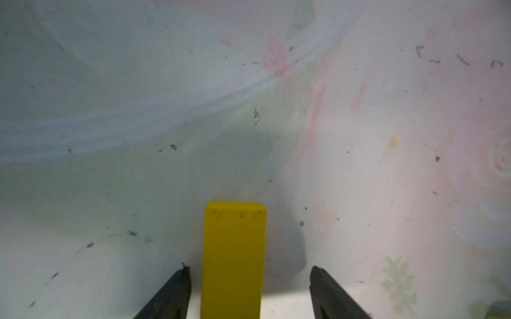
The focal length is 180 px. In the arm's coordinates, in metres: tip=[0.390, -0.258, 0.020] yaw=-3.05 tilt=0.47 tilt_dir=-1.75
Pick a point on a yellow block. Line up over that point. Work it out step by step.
Yellow block: at (233, 248)
Where the gripper would land: (250, 270)
Gap right in the picture ≈ -0.009 m
Gap up in the picture ≈ 0.017 m
Picture right, in the arm's axes = (cos(yaw), sin(yaw)) = (cos(-3.05), sin(-3.05)) = (-0.996, -0.091)
Picture up, in the arm's axes = (-sin(yaw), cos(yaw)) = (0.091, -0.996)
Move = gap right × picture right + gap up × picture up = -0.009 × (-0.996, -0.091) + 0.017 × (0.091, -0.996) = (0.011, -0.016) m
Goal = tip + move = (0.390, -0.258) + (0.011, -0.016) = (0.401, -0.274) m
Distance to move = √(0.011² + (-0.016)²) = 0.019 m
Lined up to begin with (within 0.02 m)? 0.019 < 0.02, so yes
